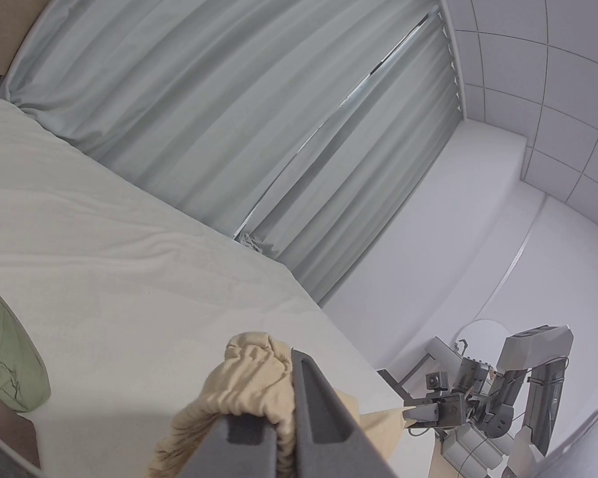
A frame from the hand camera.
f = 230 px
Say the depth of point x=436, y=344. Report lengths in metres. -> Approximately 1.955 m.
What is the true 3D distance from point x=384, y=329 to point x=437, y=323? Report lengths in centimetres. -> Around 69.4 cm.
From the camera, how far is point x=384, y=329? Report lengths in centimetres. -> Its depth is about 205.4 cm.
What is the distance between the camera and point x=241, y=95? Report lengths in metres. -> Its depth is about 0.979 m.
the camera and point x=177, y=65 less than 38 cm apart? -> Nope
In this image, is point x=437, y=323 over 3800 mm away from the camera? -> Nope
